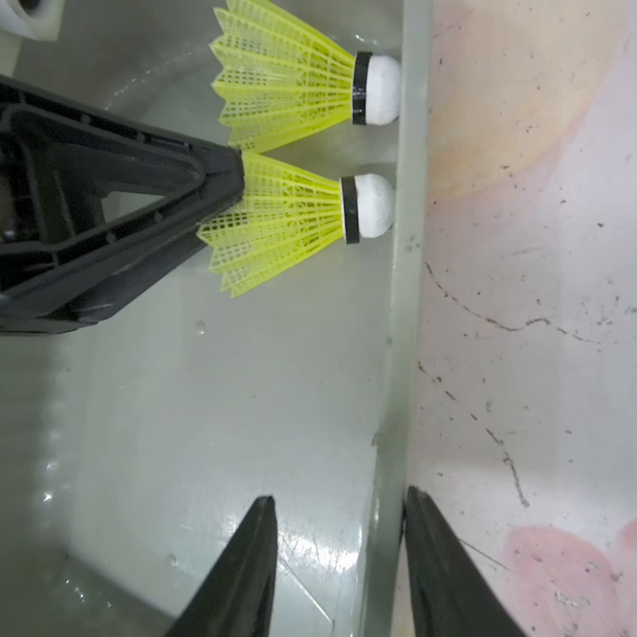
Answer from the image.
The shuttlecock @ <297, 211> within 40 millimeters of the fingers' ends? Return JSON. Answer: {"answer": false}
